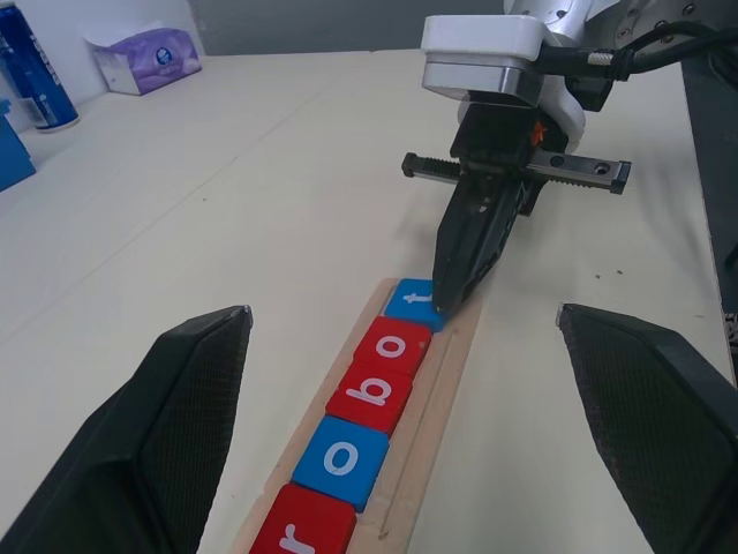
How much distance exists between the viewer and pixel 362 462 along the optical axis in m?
0.18

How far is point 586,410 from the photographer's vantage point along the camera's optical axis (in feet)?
0.30

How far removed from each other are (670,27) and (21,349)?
398 millimetres

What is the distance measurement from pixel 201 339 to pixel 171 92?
2.432 feet

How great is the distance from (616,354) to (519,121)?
0.16 metres

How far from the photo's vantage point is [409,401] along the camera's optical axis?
0.668 ft

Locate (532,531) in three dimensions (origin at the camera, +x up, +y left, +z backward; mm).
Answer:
(-89, -58, -161)

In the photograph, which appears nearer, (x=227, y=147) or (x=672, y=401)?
(x=672, y=401)

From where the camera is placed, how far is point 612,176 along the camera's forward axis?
0.655 feet

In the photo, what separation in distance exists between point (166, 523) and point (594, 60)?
18.7cm

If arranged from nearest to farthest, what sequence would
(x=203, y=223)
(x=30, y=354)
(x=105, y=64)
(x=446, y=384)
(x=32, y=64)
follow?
1. (x=446, y=384)
2. (x=30, y=354)
3. (x=203, y=223)
4. (x=32, y=64)
5. (x=105, y=64)

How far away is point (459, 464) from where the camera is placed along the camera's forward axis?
0.599 ft

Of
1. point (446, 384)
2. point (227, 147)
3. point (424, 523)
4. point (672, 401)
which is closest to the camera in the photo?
point (672, 401)

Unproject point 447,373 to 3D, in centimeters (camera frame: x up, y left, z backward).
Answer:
(-4.4, -3.8, -21.5)

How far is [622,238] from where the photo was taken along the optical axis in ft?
0.90

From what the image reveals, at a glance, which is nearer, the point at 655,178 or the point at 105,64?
the point at 655,178

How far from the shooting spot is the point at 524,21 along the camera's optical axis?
0.16 metres

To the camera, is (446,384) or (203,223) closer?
(446,384)

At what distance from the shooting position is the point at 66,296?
1.034 feet

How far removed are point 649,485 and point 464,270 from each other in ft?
0.52

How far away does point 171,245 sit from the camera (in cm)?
34.6

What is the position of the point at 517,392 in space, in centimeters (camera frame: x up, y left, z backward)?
(-5.1, -6.7, -20.4)

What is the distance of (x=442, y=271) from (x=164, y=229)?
244 mm
